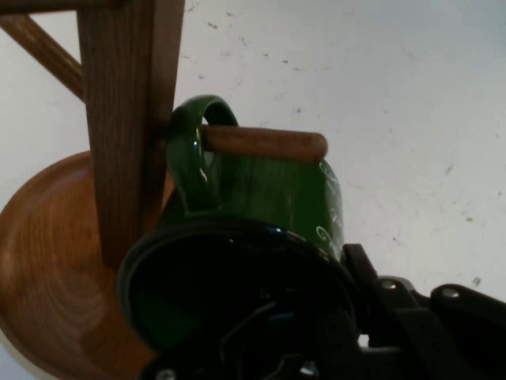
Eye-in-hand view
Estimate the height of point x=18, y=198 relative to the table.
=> 1.7 cm
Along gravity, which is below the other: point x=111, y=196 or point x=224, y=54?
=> Point x=224, y=54
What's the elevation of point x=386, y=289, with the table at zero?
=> 16.1 cm
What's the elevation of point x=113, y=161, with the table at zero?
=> 12.8 cm
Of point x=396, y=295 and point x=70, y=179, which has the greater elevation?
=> Point x=396, y=295
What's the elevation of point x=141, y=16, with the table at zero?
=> 19.7 cm
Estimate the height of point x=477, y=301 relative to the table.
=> 16.7 cm
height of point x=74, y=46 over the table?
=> 0.0 cm
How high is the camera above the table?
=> 28.1 cm
